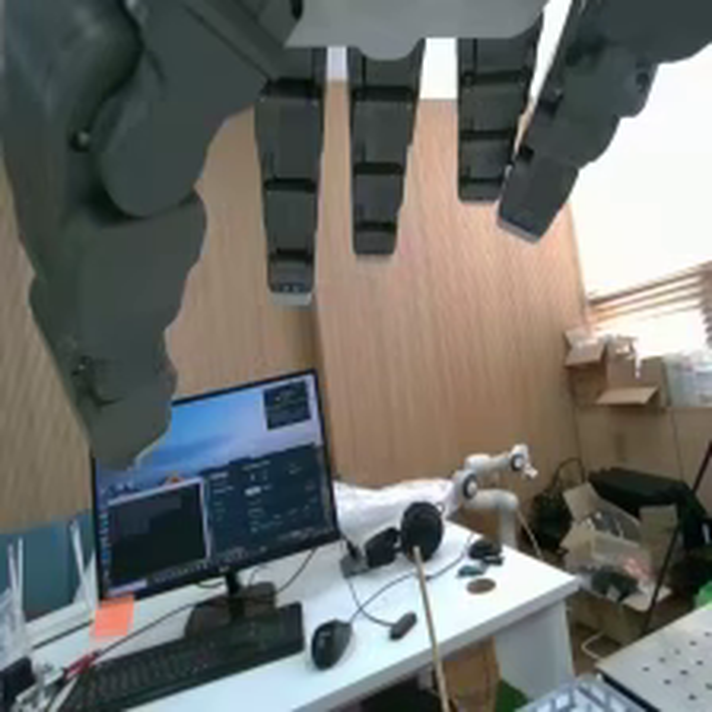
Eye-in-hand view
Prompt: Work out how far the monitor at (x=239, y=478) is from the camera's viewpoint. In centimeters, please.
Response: 104.3

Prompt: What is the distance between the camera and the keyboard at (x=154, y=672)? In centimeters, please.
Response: 81.6

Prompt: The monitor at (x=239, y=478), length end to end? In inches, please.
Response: 20.9

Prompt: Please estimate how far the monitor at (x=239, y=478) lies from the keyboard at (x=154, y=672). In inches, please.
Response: 13.3

